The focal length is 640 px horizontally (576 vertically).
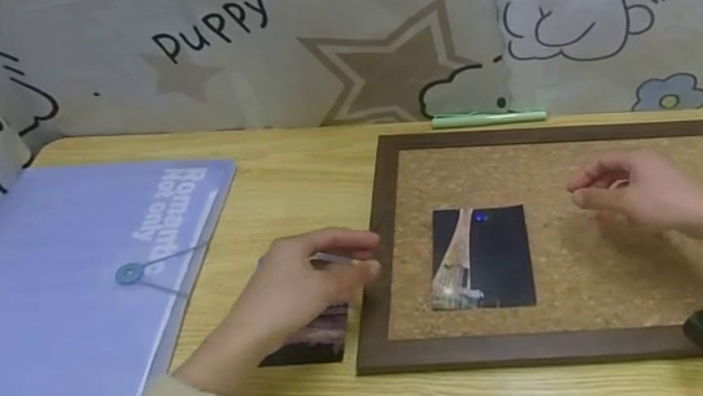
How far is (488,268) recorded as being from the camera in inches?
23.76

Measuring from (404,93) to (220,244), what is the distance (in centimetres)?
26.9

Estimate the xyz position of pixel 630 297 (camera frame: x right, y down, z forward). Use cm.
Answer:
(24.9, 10.2, 55.8)

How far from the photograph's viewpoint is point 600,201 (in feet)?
1.686

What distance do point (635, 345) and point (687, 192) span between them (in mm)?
161

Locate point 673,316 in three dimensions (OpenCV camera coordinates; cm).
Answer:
(28.1, 11.8, 53.9)

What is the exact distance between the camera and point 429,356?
56.5 centimetres

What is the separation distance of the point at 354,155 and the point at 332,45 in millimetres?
142

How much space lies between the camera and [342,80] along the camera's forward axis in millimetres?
730

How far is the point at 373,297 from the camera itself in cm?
60.3

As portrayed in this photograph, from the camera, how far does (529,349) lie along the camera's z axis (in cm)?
54.8

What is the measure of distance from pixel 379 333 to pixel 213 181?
0.939 feet

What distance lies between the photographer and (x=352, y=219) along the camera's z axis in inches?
26.38

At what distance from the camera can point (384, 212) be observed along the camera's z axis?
672 mm

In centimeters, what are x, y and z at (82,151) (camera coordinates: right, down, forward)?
(-31.7, -6.7, 84.5)

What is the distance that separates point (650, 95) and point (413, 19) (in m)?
0.306

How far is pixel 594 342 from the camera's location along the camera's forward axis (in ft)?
1.771
